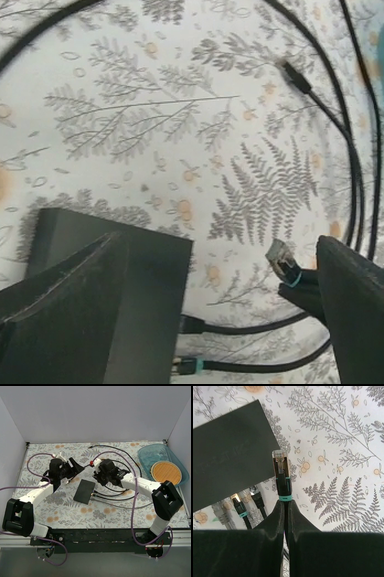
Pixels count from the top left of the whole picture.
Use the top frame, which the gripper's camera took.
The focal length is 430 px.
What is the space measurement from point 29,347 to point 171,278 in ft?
0.689

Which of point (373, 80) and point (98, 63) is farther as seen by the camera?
point (373, 80)

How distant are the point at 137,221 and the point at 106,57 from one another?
0.364ft

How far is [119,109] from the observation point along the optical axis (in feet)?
0.972

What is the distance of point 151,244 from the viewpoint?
27.8 centimetres

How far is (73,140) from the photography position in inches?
10.78

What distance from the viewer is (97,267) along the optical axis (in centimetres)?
11.9

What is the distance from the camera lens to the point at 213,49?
13.96 inches

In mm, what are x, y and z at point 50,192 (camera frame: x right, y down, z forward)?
(-84, 0, 263)

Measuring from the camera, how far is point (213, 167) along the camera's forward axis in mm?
349

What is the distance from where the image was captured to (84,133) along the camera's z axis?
27.9 centimetres

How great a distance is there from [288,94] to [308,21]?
9.2 centimetres

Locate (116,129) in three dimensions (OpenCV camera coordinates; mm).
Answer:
(-50, -42, 294)

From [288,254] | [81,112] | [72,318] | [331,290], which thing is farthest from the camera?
[81,112]

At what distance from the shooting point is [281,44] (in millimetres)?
415

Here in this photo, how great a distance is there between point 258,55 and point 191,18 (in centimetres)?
8.1
